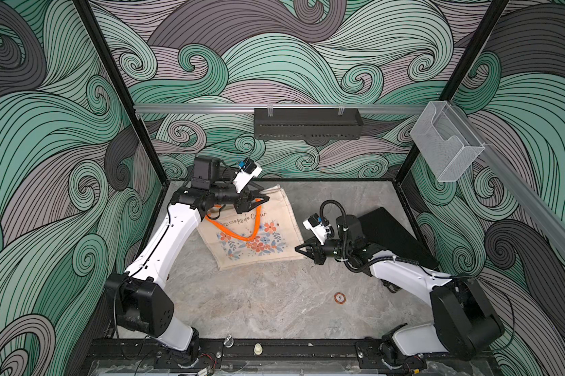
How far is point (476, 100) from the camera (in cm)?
81.8
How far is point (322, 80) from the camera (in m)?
0.906
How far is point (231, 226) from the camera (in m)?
0.827
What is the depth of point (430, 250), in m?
1.036
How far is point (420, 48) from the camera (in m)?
0.831
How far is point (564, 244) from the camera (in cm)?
54.6
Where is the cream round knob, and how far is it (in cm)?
(258, 350), 72.6 cm
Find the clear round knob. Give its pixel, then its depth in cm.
(229, 342), 75.1 cm
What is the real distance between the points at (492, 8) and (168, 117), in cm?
114.0
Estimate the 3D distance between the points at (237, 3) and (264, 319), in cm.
99.3
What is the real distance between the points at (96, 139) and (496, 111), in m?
1.247
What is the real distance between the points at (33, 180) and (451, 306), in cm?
92.3
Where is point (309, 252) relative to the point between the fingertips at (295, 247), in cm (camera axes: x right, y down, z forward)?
4.2, 1.2, -2.5
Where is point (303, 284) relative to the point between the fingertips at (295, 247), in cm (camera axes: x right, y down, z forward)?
3.8, 14.6, 7.1
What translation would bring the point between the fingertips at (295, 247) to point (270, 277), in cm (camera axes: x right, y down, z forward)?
-8.4, 12.7, 9.2
